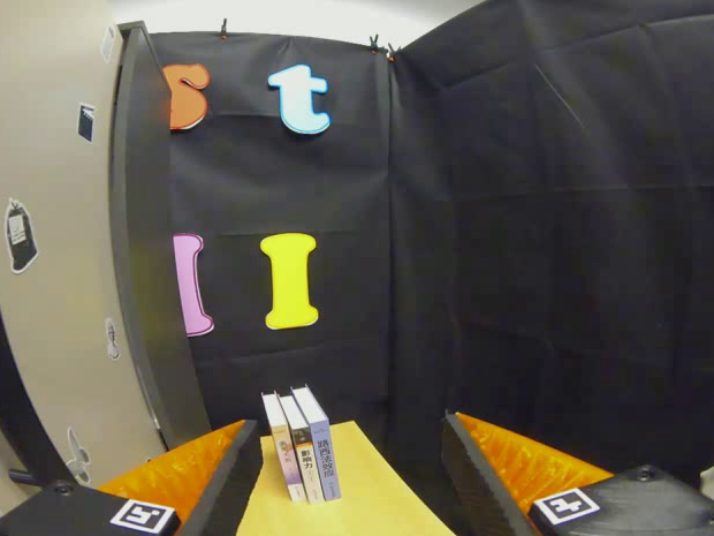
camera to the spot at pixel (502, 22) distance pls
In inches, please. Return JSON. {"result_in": 22.3}
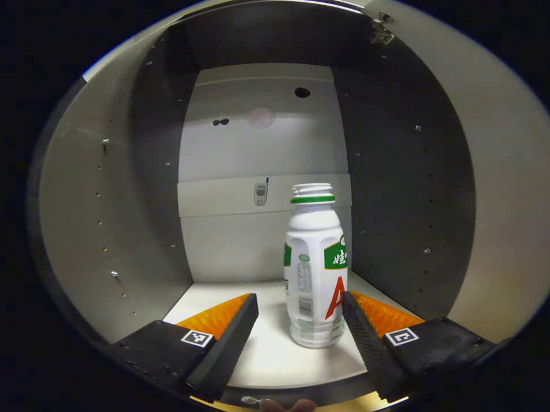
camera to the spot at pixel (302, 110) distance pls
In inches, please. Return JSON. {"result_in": 13.0}
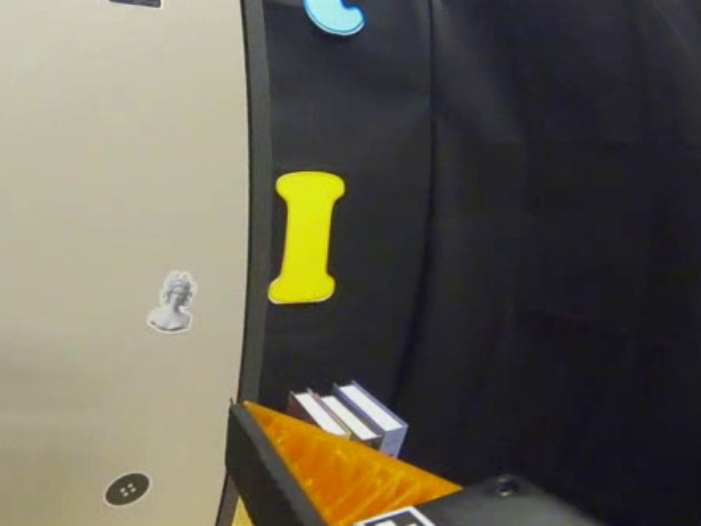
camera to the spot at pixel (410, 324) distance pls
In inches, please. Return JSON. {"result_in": 42.8}
